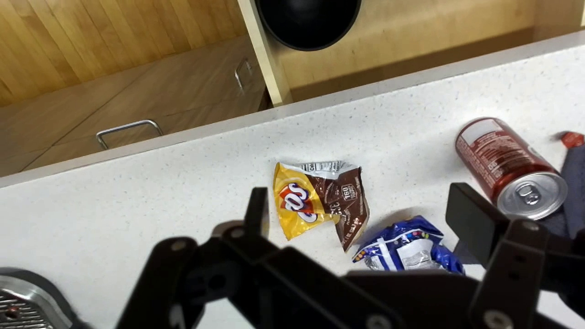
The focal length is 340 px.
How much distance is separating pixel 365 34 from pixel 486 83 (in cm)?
19.2

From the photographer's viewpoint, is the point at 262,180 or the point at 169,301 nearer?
the point at 169,301

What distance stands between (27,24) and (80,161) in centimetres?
107.0

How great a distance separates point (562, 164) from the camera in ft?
1.23

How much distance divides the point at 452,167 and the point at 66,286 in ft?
1.99

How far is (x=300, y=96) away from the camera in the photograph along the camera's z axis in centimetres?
51.0

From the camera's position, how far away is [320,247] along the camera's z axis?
0.47m

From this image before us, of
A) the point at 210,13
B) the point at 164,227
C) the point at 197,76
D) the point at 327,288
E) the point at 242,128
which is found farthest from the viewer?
the point at 210,13

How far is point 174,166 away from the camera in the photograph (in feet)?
1.33

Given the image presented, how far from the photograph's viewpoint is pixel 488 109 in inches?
13.64

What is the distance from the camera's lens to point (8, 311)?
0.53m

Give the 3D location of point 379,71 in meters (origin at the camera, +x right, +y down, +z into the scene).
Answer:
(0.124, -0.137, 0.492)

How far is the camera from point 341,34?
1.349 ft

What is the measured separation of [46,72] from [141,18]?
1.479 ft

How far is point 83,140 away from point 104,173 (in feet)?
0.95

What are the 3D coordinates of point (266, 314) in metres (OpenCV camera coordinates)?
(-0.008, 0.045, 0.100)

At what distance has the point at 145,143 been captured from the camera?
419 millimetres

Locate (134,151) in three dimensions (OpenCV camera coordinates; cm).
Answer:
(-19.5, -1.6, 40.9)

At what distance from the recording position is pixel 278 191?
1.277 feet

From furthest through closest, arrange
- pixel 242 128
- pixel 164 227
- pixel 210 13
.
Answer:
pixel 210 13 → pixel 164 227 → pixel 242 128

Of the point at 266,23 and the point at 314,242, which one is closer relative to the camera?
the point at 266,23

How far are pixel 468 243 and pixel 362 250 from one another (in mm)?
272
